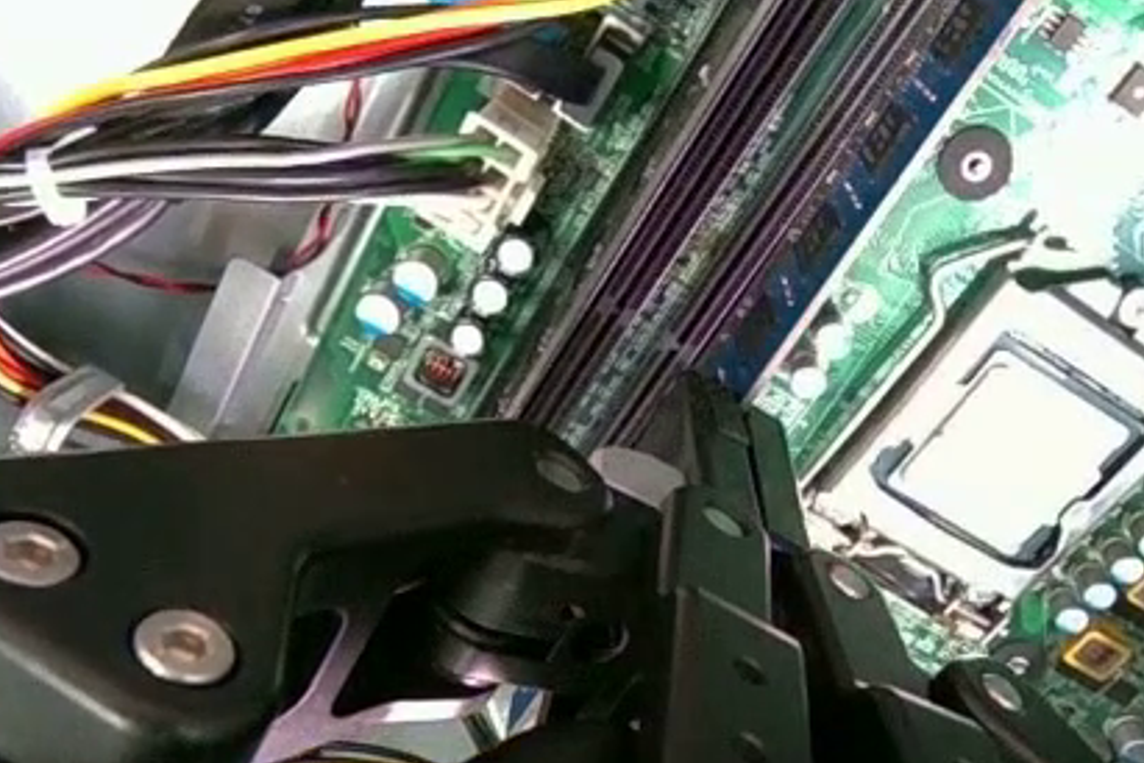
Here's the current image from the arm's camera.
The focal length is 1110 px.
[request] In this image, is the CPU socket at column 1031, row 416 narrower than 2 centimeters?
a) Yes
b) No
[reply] b)
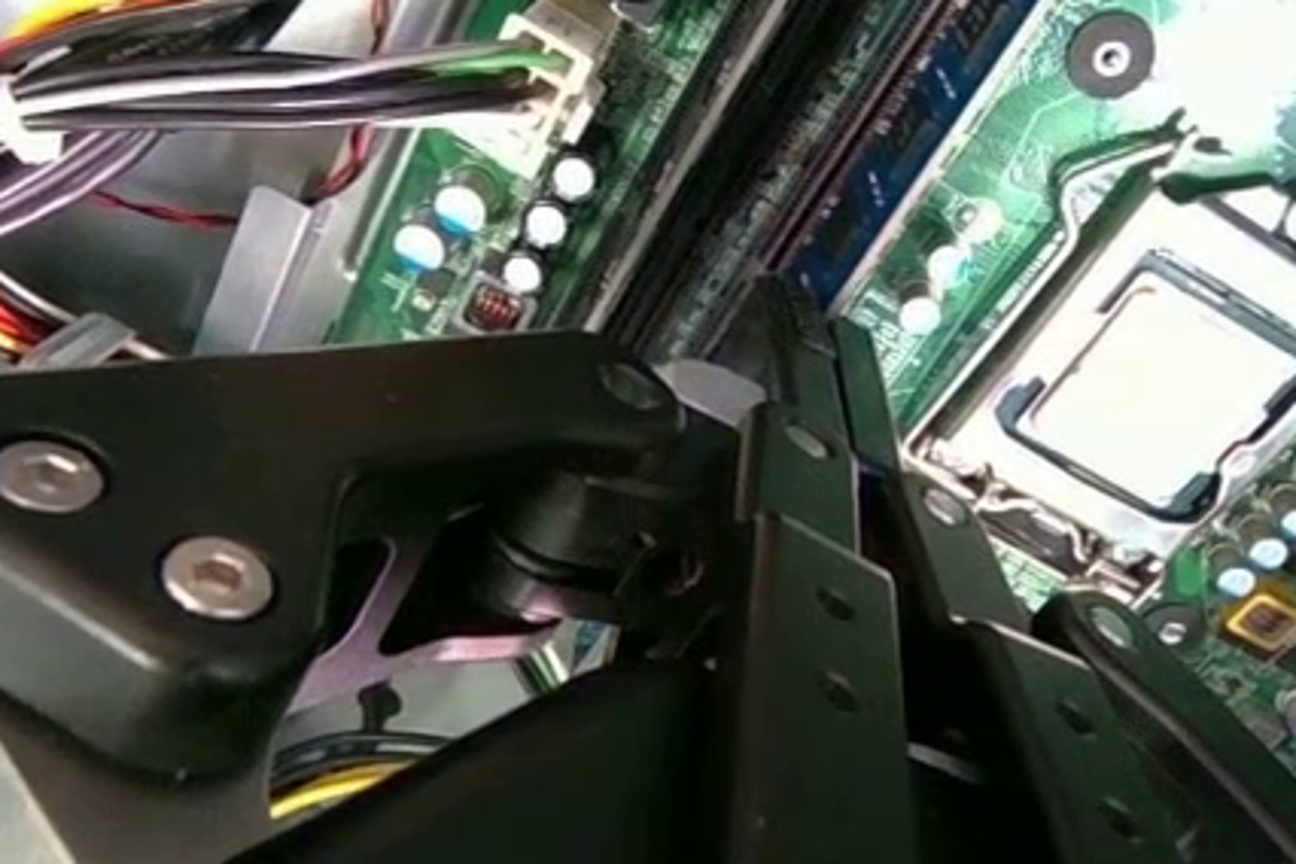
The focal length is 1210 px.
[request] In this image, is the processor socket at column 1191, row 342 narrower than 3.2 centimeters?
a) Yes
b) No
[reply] b)
